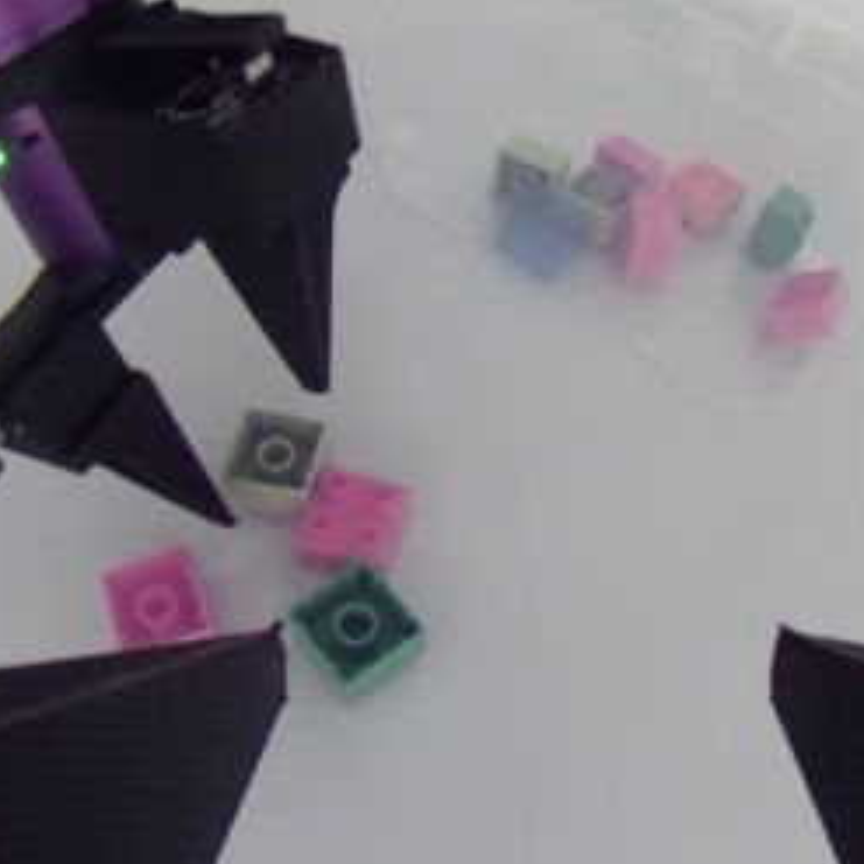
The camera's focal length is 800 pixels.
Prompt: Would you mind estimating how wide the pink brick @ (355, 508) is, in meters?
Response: About 0.033 m

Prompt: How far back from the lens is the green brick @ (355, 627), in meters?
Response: About 0.241 m

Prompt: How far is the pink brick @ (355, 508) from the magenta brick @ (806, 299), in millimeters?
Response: About 175 mm

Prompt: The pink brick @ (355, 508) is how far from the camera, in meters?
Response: About 0.261 m

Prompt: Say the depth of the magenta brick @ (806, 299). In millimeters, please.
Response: About 274 mm

